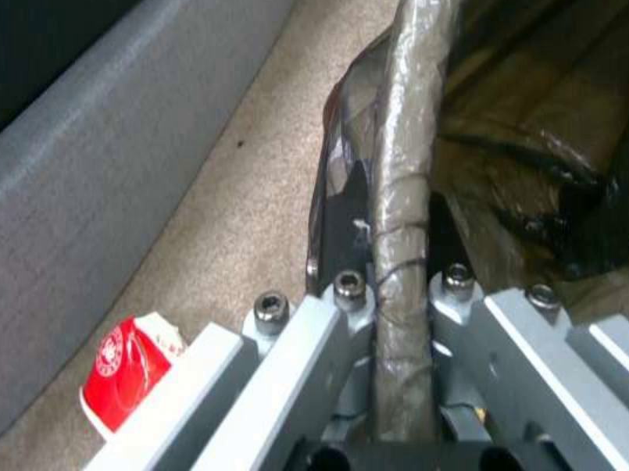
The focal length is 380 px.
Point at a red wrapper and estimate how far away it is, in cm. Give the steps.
Pixel: (122, 372)
Endpoints: (85, 413), (166, 320)
Size in pixels = √((166 − 85)² + (413 − 320)²) = 123 px
Physical size ≈ 12.2 cm
Depth = focal length × physical size / size in pixels = 380 × 12.2 / 123 = 37.7 cm
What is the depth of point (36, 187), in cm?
33.0
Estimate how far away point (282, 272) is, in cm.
45.7
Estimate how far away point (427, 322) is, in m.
0.093
